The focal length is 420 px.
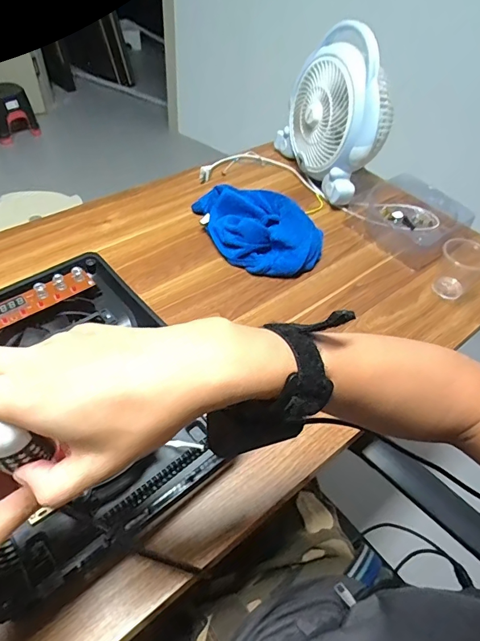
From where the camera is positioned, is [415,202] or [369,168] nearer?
[415,202]

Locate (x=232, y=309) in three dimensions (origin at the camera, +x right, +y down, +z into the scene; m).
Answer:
(-0.010, -0.016, 0.607)

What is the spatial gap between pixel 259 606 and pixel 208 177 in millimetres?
715

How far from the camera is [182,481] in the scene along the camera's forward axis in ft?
1.429

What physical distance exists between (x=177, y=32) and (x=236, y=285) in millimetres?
2228

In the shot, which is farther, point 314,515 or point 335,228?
point 335,228

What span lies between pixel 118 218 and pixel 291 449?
0.490 m

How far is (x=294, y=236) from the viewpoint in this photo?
0.661 meters

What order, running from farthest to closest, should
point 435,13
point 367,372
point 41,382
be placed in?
point 435,13
point 367,372
point 41,382

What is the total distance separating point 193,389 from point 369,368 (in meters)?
0.124

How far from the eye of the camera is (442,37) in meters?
0.920

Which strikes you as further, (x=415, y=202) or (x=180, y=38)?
(x=180, y=38)

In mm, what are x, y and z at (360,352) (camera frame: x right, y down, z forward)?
(82, 22, 286)

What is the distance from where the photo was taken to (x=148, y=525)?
1.348ft

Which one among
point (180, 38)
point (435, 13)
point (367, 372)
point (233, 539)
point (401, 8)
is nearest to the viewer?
point (367, 372)

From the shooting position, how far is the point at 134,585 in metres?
0.379

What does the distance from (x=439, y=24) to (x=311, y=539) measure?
1.036 m

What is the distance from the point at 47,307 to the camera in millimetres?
529

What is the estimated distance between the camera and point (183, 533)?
1.335ft

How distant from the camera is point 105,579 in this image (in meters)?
0.382

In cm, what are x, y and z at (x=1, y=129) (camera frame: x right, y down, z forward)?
(-133.6, -107.1, 237.0)

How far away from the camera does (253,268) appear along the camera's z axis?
66.9cm

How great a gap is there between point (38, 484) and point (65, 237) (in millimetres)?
549
